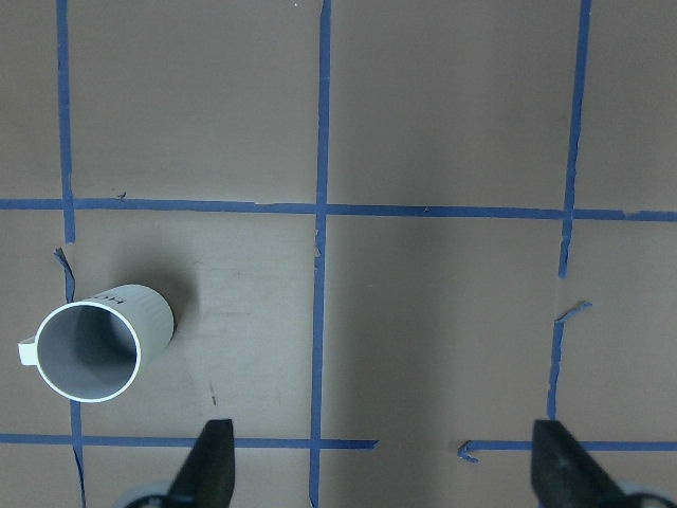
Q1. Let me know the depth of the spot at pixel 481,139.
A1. It's 46.6 centimeters away.

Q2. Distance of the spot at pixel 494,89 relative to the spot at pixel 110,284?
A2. Approximately 41.2 centimeters.

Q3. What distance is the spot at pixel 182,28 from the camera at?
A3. I'd say 44.8 centimeters.

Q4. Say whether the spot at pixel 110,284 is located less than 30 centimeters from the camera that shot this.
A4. No

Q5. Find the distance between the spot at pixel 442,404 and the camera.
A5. About 49.7 centimeters.

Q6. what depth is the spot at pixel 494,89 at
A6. Depth: 46.1 centimeters.

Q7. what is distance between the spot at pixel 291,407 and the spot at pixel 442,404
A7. Close to 15.3 centimeters.

